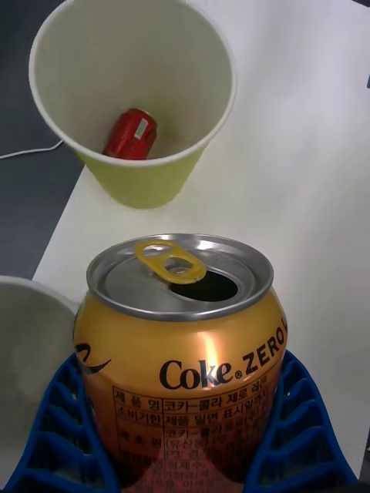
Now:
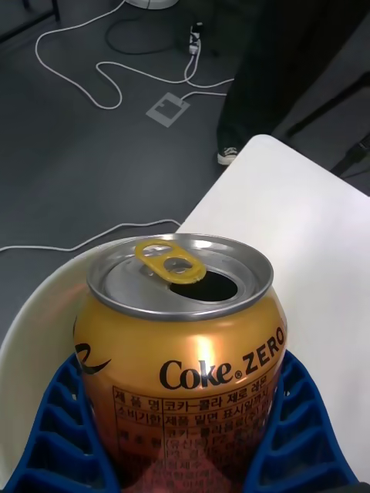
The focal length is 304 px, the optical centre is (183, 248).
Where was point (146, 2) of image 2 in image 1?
out of view
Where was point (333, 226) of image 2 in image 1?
[278, 20]
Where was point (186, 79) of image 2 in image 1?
out of view
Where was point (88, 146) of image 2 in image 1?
[30, 39]
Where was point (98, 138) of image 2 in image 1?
[37, 26]
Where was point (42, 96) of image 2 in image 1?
out of view
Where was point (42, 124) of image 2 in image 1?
out of view
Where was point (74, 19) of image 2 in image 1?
out of view
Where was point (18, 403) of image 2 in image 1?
[51, 113]
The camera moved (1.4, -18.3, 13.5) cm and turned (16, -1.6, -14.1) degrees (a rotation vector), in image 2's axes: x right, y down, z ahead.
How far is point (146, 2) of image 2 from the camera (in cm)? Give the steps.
Same point in image 1: out of view, so can't triangulate
Depth ≈ 203.6 cm
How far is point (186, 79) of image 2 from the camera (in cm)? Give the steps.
Same point in image 1: out of view, so can't triangulate
Depth ≈ 182.9 cm
